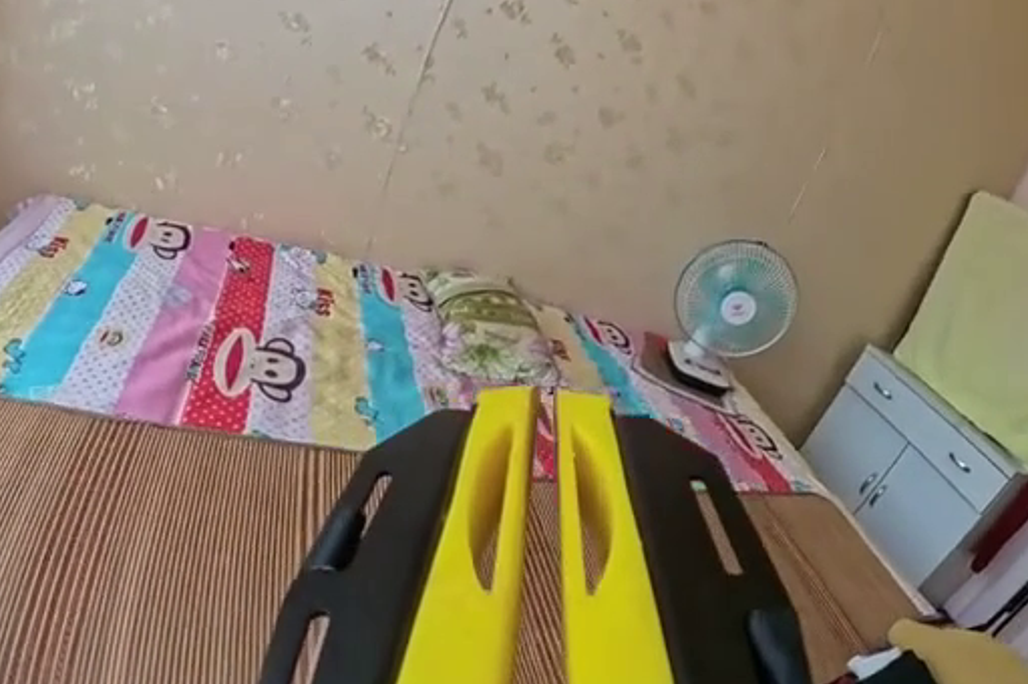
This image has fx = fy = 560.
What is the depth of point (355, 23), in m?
1.317
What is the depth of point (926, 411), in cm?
230.2
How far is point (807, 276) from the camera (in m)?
2.327
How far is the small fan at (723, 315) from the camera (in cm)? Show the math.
Real size ≈ 36.7 cm
Endpoints: (682, 276), (759, 350)
Apparent size = √((759 − 682)² + (350 − 276)²) = 107 px
Depth = focal length × real size / apparent size = 560 × 36.7 / 107 = 192.1 cm
